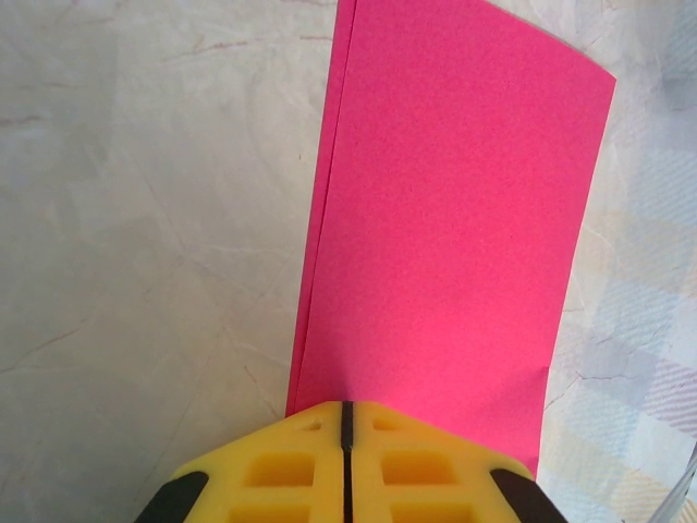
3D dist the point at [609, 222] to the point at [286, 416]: 5 inches
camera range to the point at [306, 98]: 3 inches
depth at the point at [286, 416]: 3 inches
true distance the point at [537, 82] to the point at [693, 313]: 11 inches
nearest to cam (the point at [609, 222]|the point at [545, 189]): the point at [545, 189]
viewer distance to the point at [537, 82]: 4 inches
